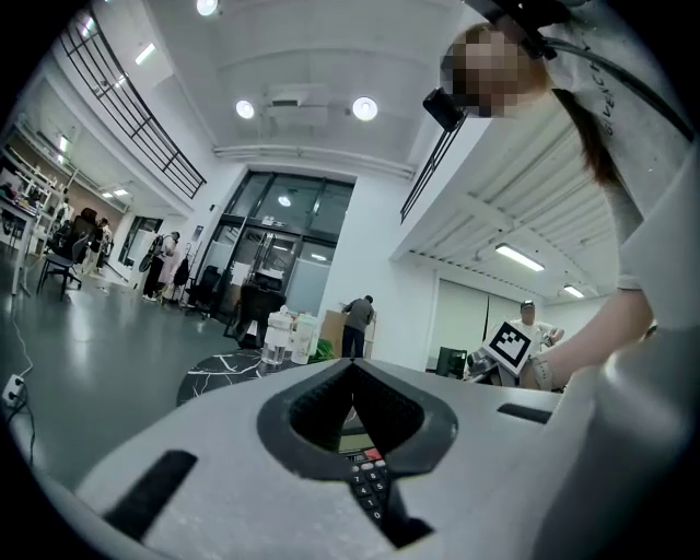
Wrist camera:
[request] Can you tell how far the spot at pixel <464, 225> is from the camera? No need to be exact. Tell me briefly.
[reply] The z-distance from the camera to the spot at pixel <464, 225> is 220 cm.
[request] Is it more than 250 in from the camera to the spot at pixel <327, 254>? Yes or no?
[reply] no
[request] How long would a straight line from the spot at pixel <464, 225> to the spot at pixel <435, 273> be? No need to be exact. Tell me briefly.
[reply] Going straight from the spot at pixel <464, 225> to the spot at pixel <435, 273> covers 149 cm.
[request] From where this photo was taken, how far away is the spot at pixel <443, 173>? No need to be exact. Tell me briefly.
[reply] The estimated depth of the spot at pixel <443, 173> from the camera is 152 cm.
